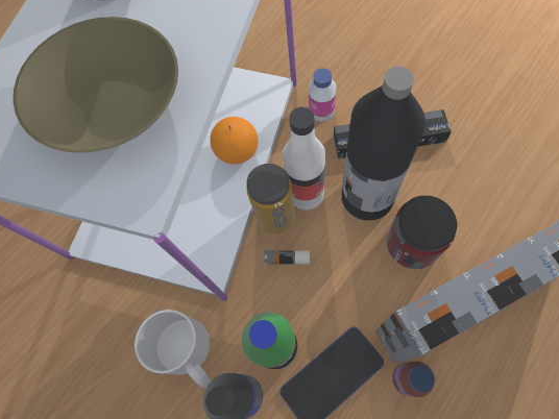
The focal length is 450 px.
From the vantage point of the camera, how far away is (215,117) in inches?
31.55

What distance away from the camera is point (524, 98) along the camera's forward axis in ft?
2.573

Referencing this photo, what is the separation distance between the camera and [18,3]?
0.954 metres

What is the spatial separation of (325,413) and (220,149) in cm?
41.4

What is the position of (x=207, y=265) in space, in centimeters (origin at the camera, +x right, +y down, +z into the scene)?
(-11.1, 8.6, 70.6)

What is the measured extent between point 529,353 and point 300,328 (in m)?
0.331

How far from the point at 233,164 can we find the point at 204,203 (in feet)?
0.260

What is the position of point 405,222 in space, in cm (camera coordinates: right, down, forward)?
(17.2, 1.8, 61.0)

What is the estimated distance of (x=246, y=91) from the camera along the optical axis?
2.679ft

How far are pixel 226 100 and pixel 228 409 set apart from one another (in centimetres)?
52.1

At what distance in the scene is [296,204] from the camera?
0.732 m

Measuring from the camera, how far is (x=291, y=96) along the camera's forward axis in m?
0.823

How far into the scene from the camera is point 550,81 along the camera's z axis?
2.600 feet

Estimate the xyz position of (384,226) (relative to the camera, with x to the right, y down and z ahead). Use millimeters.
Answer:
(169, 28, 720)

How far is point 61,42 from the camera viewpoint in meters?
0.474

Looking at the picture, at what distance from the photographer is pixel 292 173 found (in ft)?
2.045

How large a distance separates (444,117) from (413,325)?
1.346ft
